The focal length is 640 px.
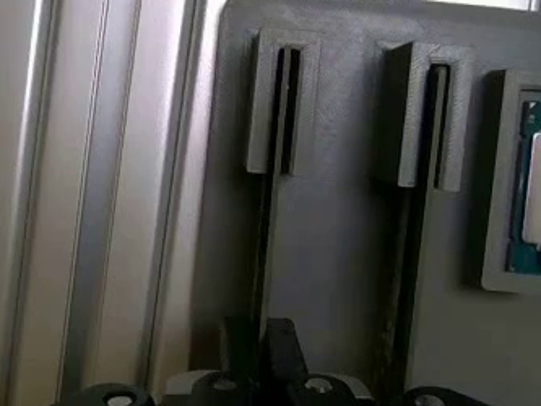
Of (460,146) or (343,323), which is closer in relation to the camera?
(460,146)

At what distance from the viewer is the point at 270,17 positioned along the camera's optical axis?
169mm

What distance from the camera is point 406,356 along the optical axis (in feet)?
0.56

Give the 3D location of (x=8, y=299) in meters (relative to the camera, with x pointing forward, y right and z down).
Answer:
(0.177, -0.074, 0.028)

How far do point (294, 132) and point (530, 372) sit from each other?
0.10m

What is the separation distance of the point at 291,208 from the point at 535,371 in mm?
81

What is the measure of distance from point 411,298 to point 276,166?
4.9 centimetres

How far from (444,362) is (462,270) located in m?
0.03

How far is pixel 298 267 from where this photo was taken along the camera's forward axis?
0.18 meters

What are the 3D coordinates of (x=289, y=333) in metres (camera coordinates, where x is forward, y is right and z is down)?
(0.145, 0.004, 0.029)

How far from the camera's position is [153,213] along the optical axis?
0.18 m

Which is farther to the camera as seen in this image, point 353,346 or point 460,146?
point 353,346

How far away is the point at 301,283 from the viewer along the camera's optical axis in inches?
6.97

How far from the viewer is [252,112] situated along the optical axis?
0.16 m

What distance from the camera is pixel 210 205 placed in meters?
0.17

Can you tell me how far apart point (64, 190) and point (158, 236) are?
0.03 m

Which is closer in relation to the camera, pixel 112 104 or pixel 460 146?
pixel 460 146

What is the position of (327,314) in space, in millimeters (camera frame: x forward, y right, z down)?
(179, 15, 30)

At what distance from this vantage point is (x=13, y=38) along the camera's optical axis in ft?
0.56

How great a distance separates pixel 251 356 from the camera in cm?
13.2

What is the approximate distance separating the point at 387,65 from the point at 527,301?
7.5cm
